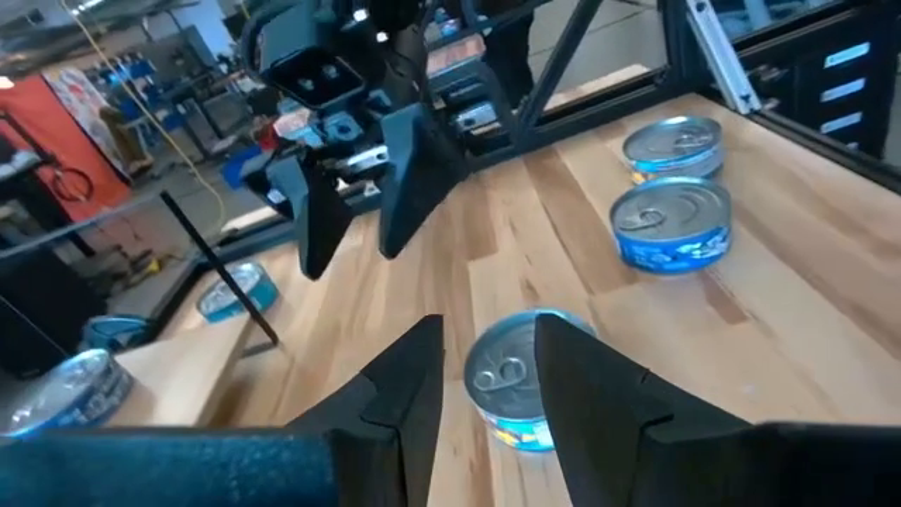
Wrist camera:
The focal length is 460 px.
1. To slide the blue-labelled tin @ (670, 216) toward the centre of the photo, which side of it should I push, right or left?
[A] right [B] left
[A] right
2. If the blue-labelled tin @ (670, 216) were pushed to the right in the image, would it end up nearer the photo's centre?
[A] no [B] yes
[A] no
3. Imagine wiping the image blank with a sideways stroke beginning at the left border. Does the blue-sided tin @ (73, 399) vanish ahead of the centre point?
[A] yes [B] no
[A] yes
